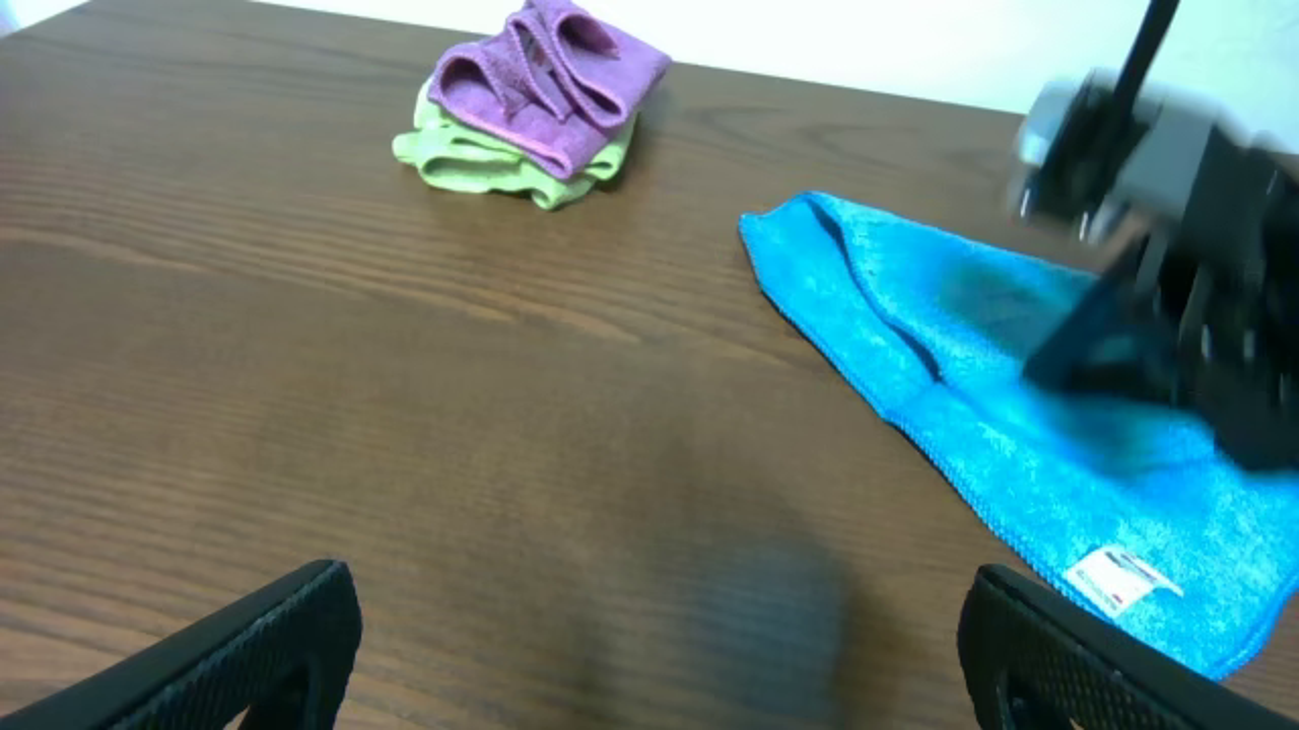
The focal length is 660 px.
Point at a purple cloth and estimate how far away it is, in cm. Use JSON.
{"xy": [549, 84], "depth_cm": 36.4}
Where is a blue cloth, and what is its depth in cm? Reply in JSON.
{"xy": [926, 311], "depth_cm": 34.0}
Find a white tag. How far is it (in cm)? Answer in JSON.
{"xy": [1111, 576], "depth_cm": 25.0}
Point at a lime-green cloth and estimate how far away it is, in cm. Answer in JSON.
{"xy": [467, 163], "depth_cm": 37.7}
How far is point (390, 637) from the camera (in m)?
0.215
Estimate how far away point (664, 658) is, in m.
0.218
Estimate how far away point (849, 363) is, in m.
0.316
